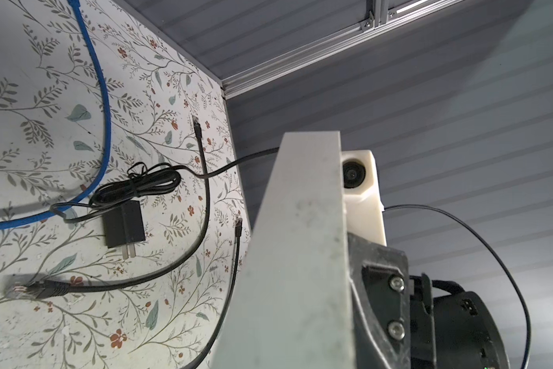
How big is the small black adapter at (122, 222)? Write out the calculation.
True size ≈ 4.4 cm
Endpoints: (119, 205), (127, 244)
Size in pixels = √((127 - 119)² + (244 - 205)²) = 40 px
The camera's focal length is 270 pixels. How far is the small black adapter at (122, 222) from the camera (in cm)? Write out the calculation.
Distance = focal length · true size / size in pixels = 270 · 4.4 / 40 = 29.7 cm
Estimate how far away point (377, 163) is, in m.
0.68
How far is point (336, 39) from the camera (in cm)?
70.9
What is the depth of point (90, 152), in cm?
32.0
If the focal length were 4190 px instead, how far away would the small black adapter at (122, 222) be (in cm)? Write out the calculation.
Distance = focal length · true size / size in pixels = 4190 · 4.4 / 40 = 460.9 cm
